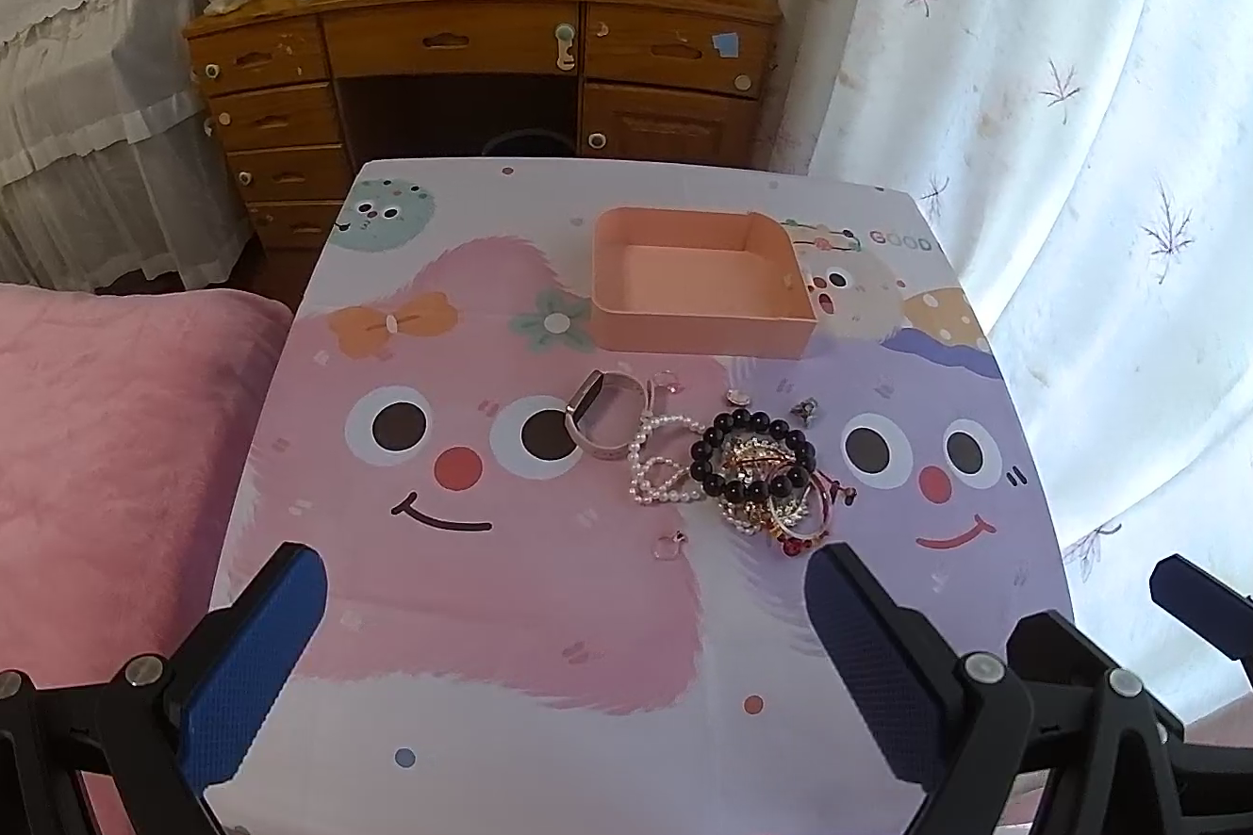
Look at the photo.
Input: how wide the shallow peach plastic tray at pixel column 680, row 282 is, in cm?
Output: 18.5
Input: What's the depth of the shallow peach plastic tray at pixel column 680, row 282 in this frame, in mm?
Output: 510
